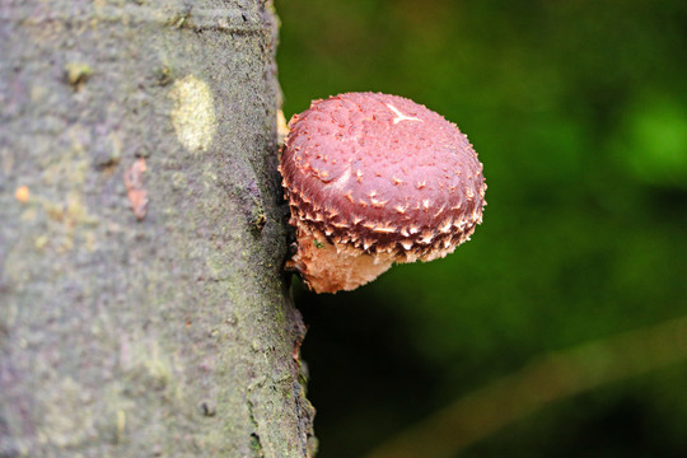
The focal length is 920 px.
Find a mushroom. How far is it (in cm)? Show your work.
Pixel: (377, 187)
Edge pixels: (290, 220), (473, 152)
Size in the image = sqrt((473 - 290)^2 + (220 - 152)^2) = 195 px
Real size ≈ 4.7 cm
Distance from the camera = focal length * real size / size in the image = 920 * 4.7 / 195 = 22.2 cm
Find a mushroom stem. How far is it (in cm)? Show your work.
Pixel: (333, 263)
Edge pixels: (294, 255), (383, 272)
Size in the image = sqrt((383 - 294)^2 + (272 - 255)^2) = 91 px
Real size ≈ 2.4 cm
Distance from the camera = focal length * real size / size in the image = 920 * 2.4 / 91 = 24.3 cm
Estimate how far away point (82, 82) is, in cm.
17.9
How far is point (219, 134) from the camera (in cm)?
20.3
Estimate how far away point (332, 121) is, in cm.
22.8
